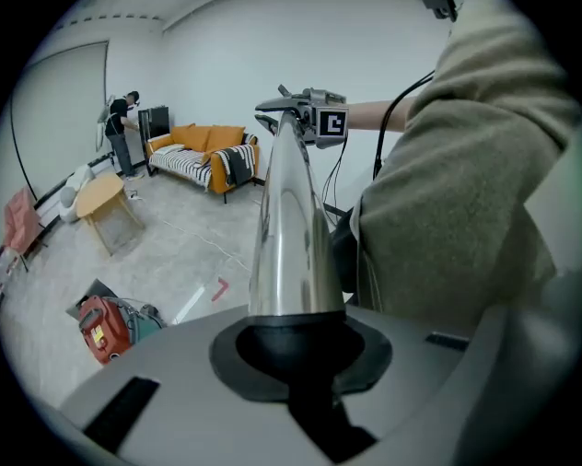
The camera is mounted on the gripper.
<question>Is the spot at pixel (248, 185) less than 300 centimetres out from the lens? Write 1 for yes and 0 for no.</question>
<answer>1</answer>
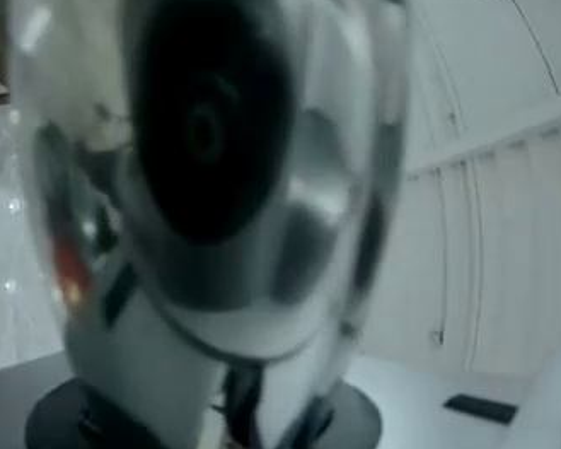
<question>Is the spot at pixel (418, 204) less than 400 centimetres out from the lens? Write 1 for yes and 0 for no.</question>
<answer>1</answer>
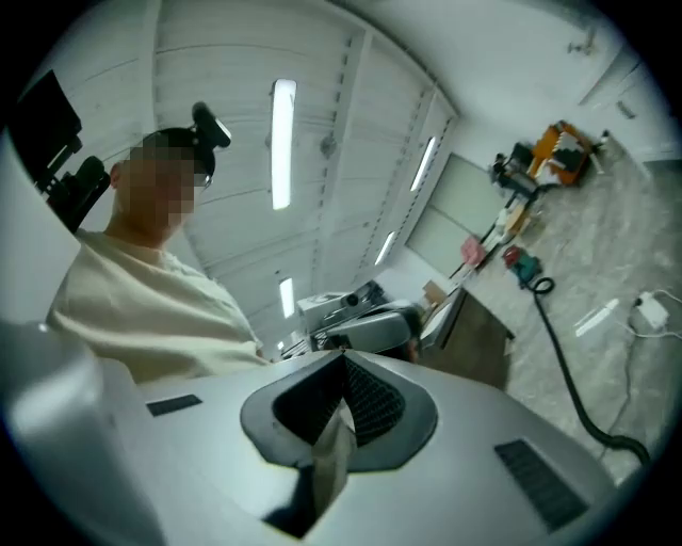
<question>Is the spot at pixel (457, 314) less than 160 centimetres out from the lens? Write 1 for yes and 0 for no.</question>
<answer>1</answer>
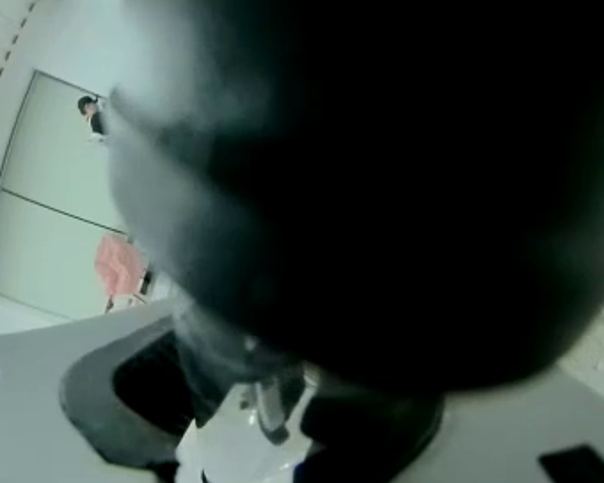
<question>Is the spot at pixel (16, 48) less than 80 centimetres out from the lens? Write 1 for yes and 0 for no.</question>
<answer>0</answer>
